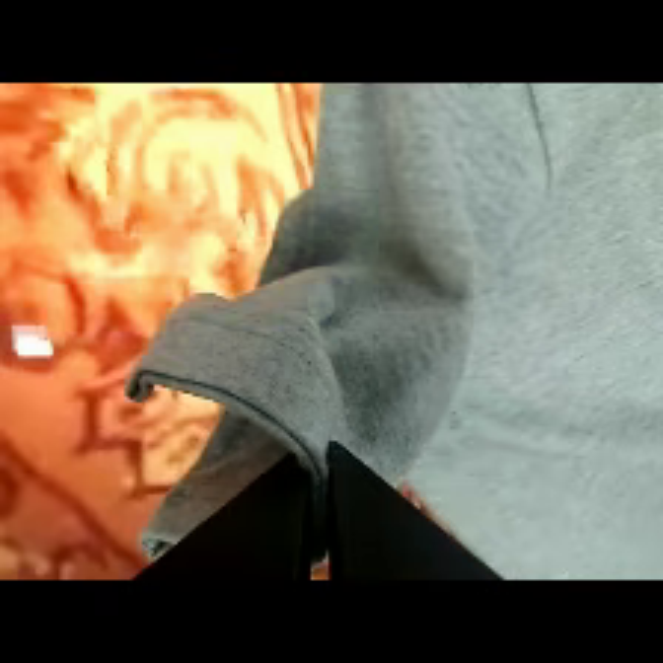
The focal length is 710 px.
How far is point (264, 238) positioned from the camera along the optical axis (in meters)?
0.249

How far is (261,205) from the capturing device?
24.5 centimetres

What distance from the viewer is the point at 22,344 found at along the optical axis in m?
0.229

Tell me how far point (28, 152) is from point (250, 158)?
70mm

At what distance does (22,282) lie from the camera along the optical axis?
224mm

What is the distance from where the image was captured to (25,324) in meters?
0.228

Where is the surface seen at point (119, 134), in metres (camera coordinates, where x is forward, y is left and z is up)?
(0.223, 0.059, 0.065)

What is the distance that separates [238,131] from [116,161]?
0.041 m

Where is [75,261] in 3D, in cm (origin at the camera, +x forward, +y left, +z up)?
(22.8, 7.5, 2.6)

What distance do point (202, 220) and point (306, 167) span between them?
0.041 metres

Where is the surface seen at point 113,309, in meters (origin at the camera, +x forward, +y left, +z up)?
(0.236, 0.065, 0.011)

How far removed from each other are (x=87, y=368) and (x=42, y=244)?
0.142 feet

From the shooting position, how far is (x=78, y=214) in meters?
0.225

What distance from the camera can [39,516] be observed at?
246 millimetres

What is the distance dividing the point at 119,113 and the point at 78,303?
0.202 feet

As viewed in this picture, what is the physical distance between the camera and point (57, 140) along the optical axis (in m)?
0.217

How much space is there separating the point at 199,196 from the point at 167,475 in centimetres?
10.0

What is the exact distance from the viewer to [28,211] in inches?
8.64
